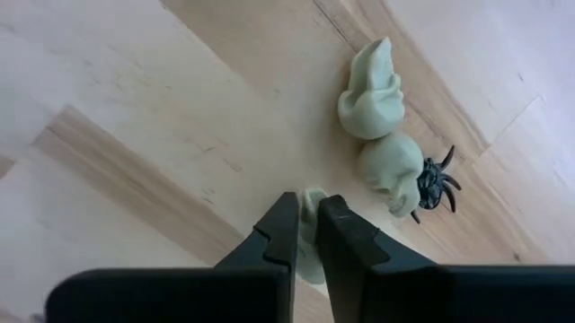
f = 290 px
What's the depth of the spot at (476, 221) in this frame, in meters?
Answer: 0.137 meters
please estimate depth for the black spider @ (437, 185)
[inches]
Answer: 4.9 inches
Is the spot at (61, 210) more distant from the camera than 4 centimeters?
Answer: Yes
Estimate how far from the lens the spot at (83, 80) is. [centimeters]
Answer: 9.5 centimeters
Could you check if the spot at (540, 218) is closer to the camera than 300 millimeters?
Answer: Yes
